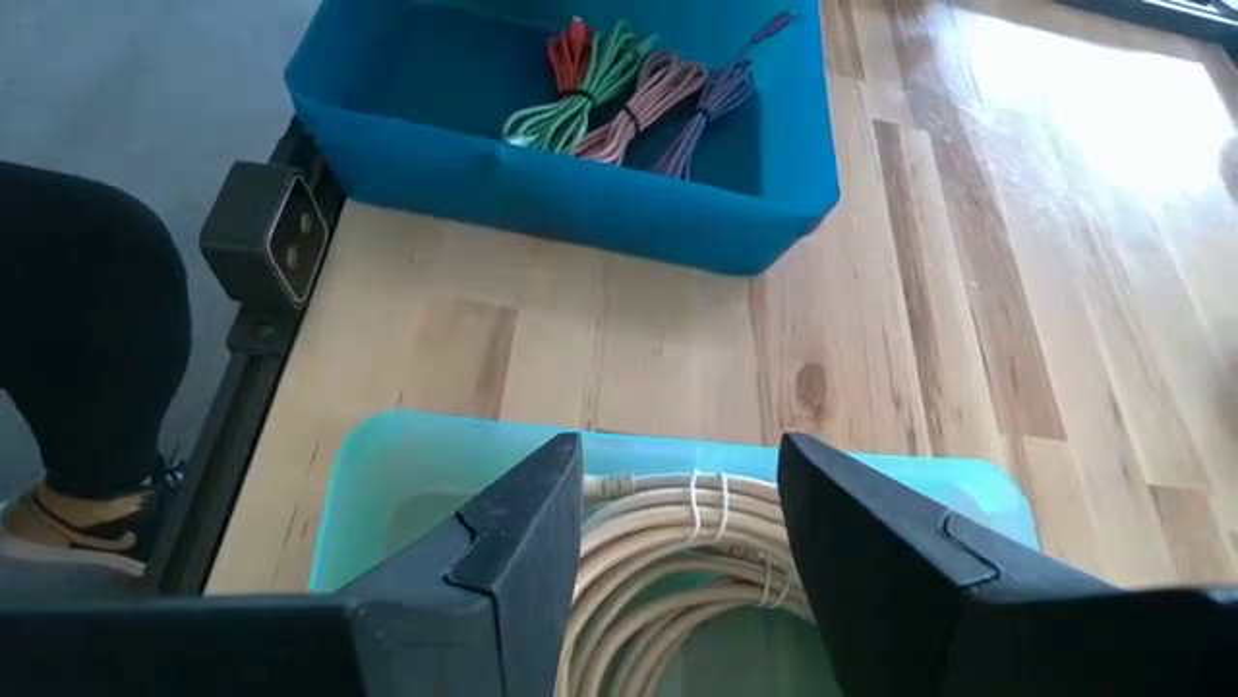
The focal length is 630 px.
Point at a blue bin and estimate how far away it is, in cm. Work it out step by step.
Position in the image: (561, 194)
Edges: (312, 137), (832, 137)
Apparent size = 832 - 312 = 520 px
True size ≈ 25.4 cm
Distance from the camera = focal length · true size / apparent size = 630 · 25.4 / 520 = 30.8 cm
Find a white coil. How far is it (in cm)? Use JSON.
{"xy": [672, 531], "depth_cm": 22.3}
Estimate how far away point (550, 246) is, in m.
0.336
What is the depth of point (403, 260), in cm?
31.2
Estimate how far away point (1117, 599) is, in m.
0.042
